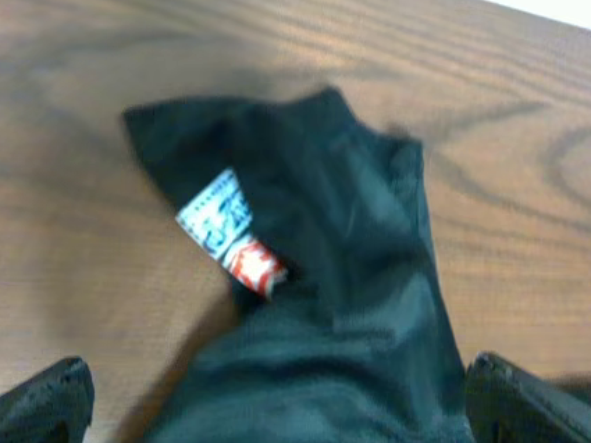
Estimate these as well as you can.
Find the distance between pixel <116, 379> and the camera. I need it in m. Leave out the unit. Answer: 0.171
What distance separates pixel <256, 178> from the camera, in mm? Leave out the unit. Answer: 199
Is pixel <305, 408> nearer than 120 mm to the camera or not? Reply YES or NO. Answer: NO
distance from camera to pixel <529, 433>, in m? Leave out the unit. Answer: 0.075
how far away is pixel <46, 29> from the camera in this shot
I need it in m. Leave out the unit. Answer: 0.183
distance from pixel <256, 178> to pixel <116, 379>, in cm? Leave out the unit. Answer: 10.0
